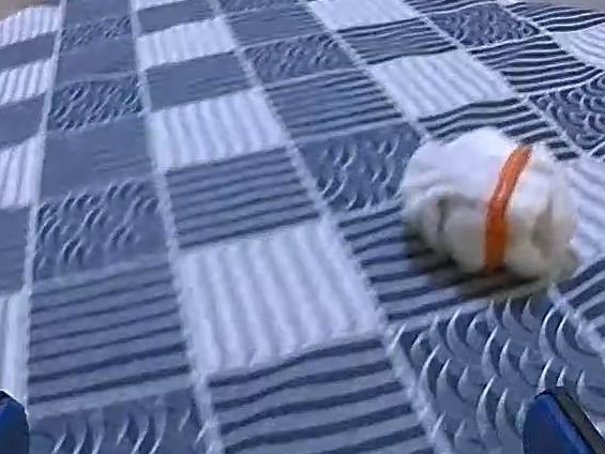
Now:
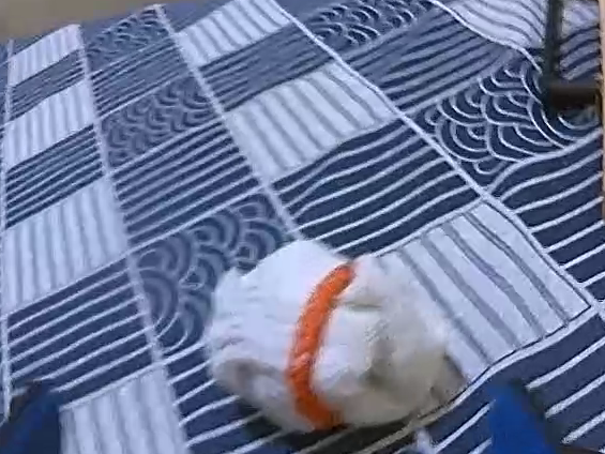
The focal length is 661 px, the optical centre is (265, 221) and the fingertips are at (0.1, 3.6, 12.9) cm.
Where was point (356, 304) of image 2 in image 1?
[537, 169]
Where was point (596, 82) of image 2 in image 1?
out of view
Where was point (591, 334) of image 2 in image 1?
out of view
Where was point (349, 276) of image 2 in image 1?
[529, 154]
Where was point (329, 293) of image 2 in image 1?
[518, 159]
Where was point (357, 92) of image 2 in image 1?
[481, 73]
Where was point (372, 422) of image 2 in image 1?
[520, 271]
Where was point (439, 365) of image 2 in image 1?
[567, 244]
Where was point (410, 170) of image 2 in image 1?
[527, 131]
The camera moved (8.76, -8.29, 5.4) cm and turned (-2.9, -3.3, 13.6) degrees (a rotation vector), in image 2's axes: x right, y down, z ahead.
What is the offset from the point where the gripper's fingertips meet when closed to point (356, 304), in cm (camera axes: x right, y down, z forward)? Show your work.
In image 1: (537, 169)
Lens distortion: large, but it has little effect on this depth
With the camera's turn undone = (537, 169) rotated by (2.9, 3.3, -13.6) degrees = (560, 64)
Disparity in y = 64 - 304 = -240 px
Pixels from centre = 64 - 221 = -157 px
Depth = (focal length * move down - pixels from centre * move ahead) / disparity = (661 * (-8.29) - (-157) * 5.4) / (-240) = (-5479.69 - (-847.8)) / (-240) = -4631.89 / (-240) = 19.3 cm
Right of the camera = (x - centre x) * depth / focal length = (356 - 265) * 19.3 / 661 = 2.7 cm
Down from the camera = (y - centre y) * depth / focal length = (304 - 221) * 19.3 / 661 = 2.4 cm
Offset = (right, down, depth) - fingertips = (2.7, 2.4, 19.3) - (0.1, 3.6, 12.9) = (2.6, -1.2, 6.4) cm
Between the fingers? no
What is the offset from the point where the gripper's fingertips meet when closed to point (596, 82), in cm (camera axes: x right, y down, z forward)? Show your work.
In image 1: out of view, so can't triangulate
Estimated depth ~ 26.5 cm
Right of the camera ~ 14.9 cm
Down from the camera ~ -6.2 cm
Offset = (right, down, depth) - fingertips = (14.9, -6.2, 26.5) - (0.1, 3.6, 12.9) = (14.8, -9.8, 13.6) cm
Between the fingers? no
